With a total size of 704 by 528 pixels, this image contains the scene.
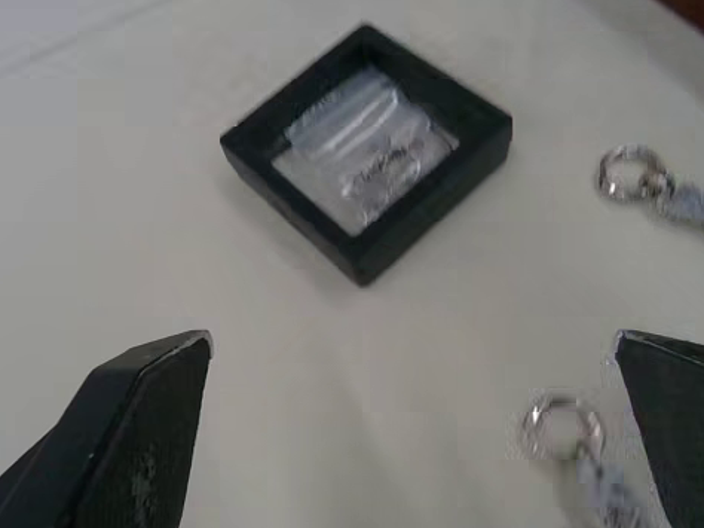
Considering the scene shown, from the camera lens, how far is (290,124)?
20.5 centimetres

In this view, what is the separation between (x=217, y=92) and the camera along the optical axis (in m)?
0.235

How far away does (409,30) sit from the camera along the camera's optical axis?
0.231 metres

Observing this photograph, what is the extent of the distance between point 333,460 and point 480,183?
9.8 cm

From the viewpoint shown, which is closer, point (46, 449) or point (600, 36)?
point (46, 449)

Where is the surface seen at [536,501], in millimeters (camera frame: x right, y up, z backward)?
(47, -60, -146)

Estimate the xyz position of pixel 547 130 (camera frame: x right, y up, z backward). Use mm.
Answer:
(65, 45, -199)

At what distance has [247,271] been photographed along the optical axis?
0.194 metres

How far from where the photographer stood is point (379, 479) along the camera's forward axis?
0.156m

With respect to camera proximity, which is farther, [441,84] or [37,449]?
[441,84]

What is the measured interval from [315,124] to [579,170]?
3.51 inches

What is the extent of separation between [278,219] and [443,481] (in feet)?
0.328

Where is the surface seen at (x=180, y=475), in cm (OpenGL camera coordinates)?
(-2.5, -3.0, -8.3)

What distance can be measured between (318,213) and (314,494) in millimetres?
81

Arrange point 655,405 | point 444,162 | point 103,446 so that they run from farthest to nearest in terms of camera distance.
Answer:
point 444,162, point 655,405, point 103,446

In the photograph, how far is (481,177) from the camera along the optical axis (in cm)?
19.1

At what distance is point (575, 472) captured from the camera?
14.7 cm

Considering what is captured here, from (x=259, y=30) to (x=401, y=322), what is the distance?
0.144m

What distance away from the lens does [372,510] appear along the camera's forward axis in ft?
0.500

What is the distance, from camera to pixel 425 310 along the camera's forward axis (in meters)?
0.177

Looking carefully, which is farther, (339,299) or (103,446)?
(339,299)

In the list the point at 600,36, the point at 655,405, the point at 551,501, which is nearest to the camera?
the point at 655,405

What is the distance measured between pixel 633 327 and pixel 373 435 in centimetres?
7.9
